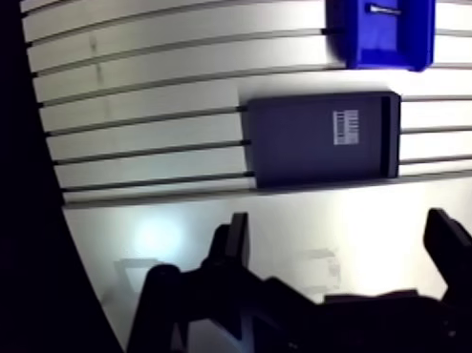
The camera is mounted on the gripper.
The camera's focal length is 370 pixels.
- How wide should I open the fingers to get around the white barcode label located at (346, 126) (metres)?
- around 0.036 metres
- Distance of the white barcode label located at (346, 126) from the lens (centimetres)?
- around 51.2 centimetres
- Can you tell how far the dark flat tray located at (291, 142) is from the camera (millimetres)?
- around 521 millimetres
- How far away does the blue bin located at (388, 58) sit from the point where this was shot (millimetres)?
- around 459 millimetres
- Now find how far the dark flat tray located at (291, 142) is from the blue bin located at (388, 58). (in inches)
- around 7.1 inches
